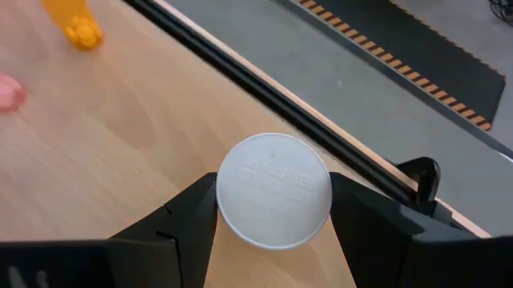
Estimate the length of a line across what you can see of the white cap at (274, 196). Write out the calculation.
Actual span ~ 4.5 cm
Edges: (274, 133), (274, 249)
Span in the image = 249 - 133 = 116 px
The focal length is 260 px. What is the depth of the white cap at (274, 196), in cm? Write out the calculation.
Depth = focal length * actual span / span in the image = 260 * 4.5 / 116 = 10.1 cm
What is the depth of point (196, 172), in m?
0.165
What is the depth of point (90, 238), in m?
0.144
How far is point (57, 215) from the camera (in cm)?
14.5
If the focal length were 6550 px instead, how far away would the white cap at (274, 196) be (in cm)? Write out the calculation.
Depth = focal length * actual span / span in the image = 6550 * 4.5 / 116 = 254.1 cm
